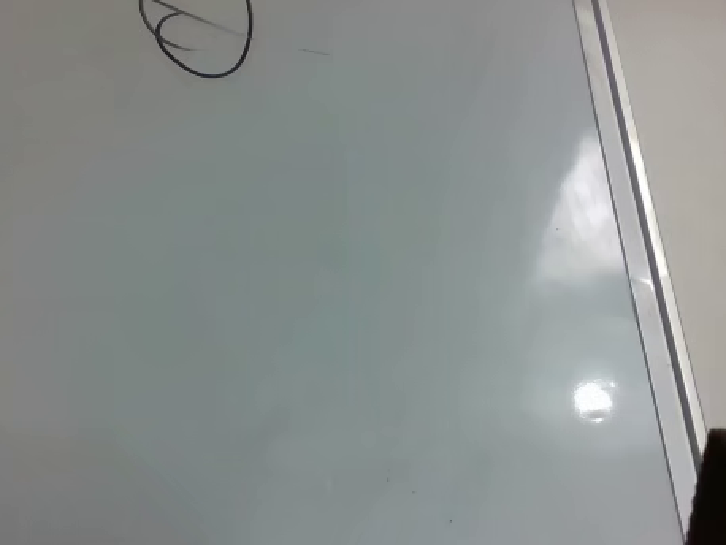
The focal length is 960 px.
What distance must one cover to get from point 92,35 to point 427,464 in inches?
10.99

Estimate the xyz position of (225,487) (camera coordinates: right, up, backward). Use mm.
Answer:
(-55, -86, -382)

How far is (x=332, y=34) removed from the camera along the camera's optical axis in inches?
20.54

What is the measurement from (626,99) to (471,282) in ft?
0.510

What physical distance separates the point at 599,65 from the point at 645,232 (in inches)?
4.16

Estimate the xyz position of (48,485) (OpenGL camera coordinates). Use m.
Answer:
(-0.122, -0.083, -0.370)

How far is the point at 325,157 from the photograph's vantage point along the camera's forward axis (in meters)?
0.477

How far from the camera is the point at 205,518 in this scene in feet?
1.224

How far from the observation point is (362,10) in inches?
21.05

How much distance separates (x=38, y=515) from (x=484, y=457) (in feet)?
0.590

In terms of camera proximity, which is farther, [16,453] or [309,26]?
[309,26]

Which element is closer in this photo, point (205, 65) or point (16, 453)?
point (16, 453)

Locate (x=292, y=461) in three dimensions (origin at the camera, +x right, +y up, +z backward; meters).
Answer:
(-0.029, -0.077, -0.392)

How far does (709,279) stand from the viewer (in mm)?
479

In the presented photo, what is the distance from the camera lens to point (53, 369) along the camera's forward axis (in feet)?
1.301

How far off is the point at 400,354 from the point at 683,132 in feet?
0.720

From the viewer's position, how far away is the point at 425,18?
0.537 meters

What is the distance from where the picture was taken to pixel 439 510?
0.390 m

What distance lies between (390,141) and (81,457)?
21.7 centimetres

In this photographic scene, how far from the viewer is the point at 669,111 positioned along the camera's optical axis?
0.541 m

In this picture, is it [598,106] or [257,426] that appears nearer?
[257,426]
